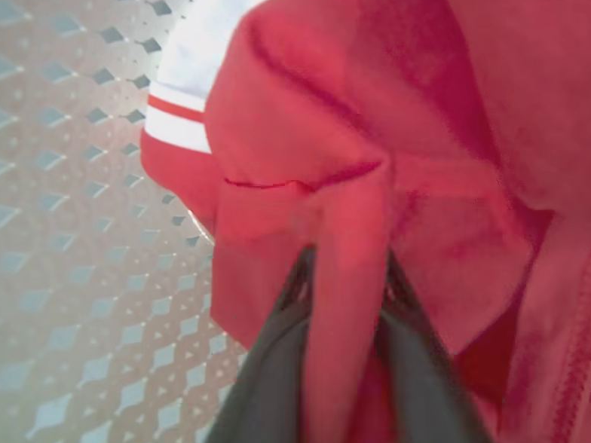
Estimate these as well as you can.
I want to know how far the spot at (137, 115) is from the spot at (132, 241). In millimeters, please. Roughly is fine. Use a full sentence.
The distance separating the spot at (137, 115) and the spot at (132, 241) is roughly 48 mm.
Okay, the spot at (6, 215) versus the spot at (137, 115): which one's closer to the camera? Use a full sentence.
The spot at (6, 215) and the spot at (137, 115) differ in depth, and the closer of them is the spot at (6, 215).
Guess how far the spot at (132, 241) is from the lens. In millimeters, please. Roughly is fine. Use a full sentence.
From where the picture was taken, the spot at (132, 241) is about 146 mm away.
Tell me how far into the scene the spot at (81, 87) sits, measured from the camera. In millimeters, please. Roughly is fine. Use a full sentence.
From the viewpoint of this photo, the spot at (81, 87) is 127 mm away.
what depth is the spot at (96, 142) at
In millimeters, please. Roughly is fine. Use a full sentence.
From the viewpoint of this photo, the spot at (96, 142) is 139 mm away.
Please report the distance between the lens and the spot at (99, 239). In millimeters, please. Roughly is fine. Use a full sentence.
From where the picture was taken, the spot at (99, 239) is about 136 mm away.
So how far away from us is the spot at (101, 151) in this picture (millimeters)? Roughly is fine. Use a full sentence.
The camera is separated from the spot at (101, 151) by 141 mm.
